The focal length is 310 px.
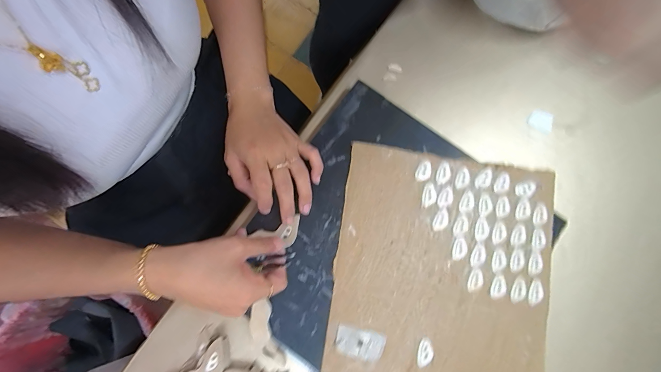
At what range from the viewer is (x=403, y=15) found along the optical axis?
417 millimetres

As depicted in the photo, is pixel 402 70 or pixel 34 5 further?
pixel 402 70

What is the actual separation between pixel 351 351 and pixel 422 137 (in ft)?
0.837

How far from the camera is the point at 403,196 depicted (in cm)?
35.8

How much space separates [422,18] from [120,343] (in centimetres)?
96.2

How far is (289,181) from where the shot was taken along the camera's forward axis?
1.072ft

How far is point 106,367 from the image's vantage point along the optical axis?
520 millimetres

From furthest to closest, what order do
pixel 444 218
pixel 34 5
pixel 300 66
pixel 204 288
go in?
1. pixel 300 66
2. pixel 444 218
3. pixel 204 288
4. pixel 34 5

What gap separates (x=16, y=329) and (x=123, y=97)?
813mm

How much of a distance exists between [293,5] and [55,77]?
1207 mm

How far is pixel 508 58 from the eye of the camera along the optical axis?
41.7cm

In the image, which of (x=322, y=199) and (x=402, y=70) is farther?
(x=402, y=70)

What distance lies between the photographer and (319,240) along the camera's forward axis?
0.350m

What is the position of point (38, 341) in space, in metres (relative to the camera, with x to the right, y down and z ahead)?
(-0.739, 0.392, 0.769)

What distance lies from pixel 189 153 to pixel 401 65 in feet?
1.000

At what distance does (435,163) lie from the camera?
14.39 inches

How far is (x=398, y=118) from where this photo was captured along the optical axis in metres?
0.376

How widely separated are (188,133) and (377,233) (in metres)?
0.270

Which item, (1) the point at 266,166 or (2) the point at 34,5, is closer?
(2) the point at 34,5

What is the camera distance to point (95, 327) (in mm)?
799

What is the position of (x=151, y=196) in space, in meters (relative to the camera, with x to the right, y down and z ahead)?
(-0.227, 0.013, 0.385)

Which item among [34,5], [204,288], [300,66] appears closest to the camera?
[34,5]

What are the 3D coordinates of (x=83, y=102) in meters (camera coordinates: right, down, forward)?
(-0.168, -0.056, 0.206)
